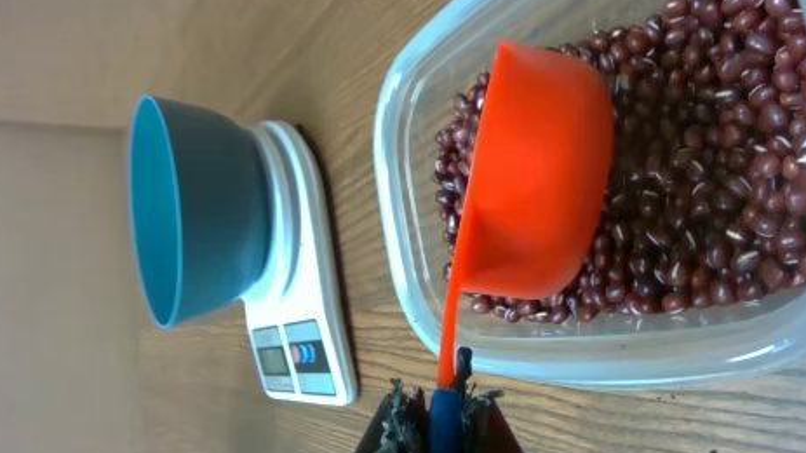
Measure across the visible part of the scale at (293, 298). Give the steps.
Real size: about 20.9 cm
Opposite edges: (262, 124), (309, 401)
Size in the image = sqrt((309 - 262)^2 + (401 - 124)^2) = 281 px
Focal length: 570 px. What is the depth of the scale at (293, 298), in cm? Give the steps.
Depth = focal length * real size / size in the image = 570 * 20.9 / 281 = 42.4 cm
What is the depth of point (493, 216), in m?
0.126
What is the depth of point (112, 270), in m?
1.068
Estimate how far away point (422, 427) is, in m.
0.077
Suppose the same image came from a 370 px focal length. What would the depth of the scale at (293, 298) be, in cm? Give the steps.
Depth = focal length * real size / size in the image = 370 * 20.9 / 281 = 27.5 cm
